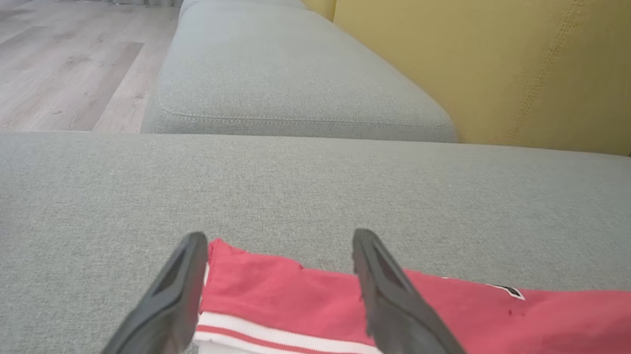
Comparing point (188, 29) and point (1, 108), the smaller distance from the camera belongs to point (188, 29).
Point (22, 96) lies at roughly 1318 millimeters from the camera.
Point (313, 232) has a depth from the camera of 282 millimeters.
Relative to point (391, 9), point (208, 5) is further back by 228 millimeters.
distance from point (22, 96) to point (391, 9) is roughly 1356 millimeters
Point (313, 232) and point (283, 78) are 458 millimeters apart.
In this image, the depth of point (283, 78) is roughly 680 millimeters.
